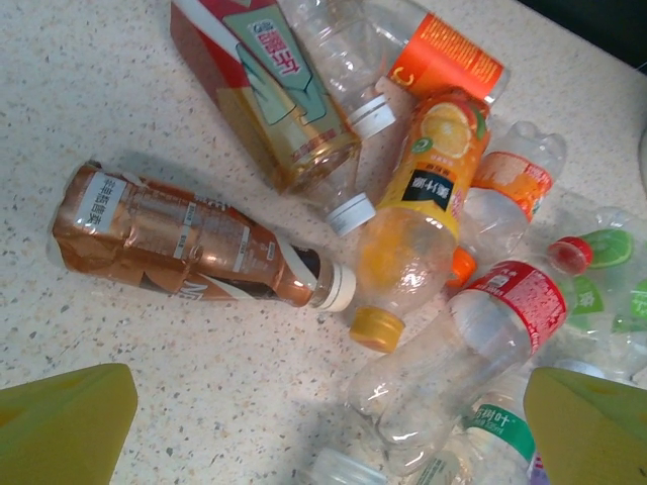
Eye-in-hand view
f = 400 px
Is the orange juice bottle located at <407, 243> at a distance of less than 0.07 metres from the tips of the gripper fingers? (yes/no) no
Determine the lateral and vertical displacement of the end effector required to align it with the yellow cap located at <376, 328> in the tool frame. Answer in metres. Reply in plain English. It's 0.028 metres right and 0.078 metres down in the gripper's frame.
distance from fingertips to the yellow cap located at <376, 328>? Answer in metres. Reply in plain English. Estimated at 0.142 metres.
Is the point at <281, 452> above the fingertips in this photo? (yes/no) No.
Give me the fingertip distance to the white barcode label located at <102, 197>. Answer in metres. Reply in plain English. roughly 0.140 metres
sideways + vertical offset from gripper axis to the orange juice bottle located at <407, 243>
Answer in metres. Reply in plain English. You'd move 0.048 metres right and 0.038 metres down.
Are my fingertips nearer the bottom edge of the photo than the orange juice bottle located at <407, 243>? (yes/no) Yes.
